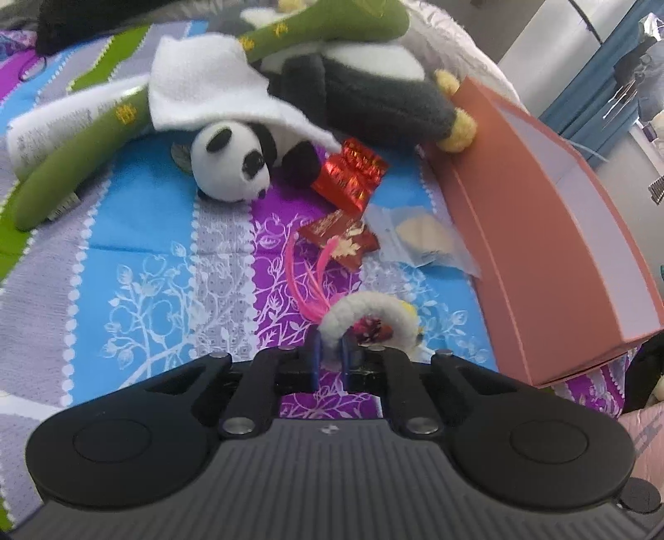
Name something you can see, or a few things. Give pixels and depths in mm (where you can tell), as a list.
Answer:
- green plush stalk [79, 165]: 161 mm
- fluffy white ring [369, 310]
- red foil packets [351, 175]: 286 mm
- small panda [233, 162]: 187 mm
- white cloth [207, 91]: 197 mm
- clear bag [419, 241]

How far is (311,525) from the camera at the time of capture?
3.5 centimetres

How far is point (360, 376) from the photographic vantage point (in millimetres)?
100

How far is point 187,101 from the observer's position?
188mm

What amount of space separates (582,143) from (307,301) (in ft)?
8.00

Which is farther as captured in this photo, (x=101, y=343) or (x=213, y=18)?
(x=213, y=18)

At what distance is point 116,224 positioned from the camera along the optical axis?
178mm

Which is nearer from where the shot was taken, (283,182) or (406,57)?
(283,182)

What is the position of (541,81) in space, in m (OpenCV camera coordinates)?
(1.476, -1.267, 1.535)

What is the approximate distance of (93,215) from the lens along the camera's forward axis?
17.1 cm

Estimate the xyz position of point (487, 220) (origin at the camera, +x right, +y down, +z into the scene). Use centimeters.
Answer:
(15.1, -3.9, 27.3)

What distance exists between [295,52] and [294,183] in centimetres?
13.7

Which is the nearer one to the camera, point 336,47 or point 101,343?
point 101,343

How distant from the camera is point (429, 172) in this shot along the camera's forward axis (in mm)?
352

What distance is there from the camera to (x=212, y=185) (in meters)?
0.20

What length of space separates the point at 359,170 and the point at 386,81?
0.09m

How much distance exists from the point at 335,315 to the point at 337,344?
0.043ft

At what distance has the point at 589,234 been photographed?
0.39 meters
